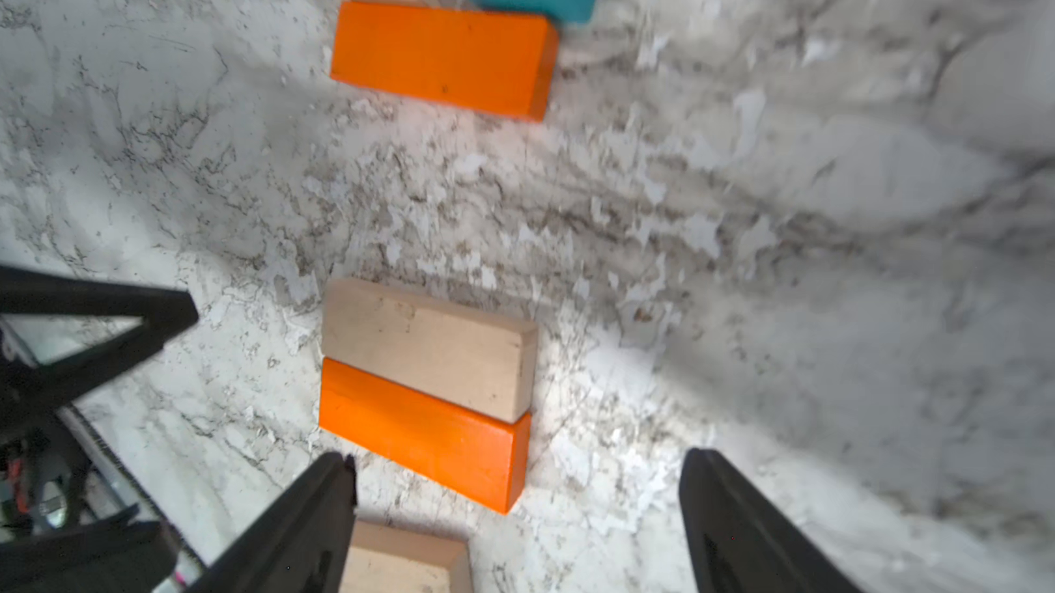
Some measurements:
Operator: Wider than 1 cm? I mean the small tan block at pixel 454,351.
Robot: Yep.
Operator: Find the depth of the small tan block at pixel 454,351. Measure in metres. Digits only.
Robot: 0.152
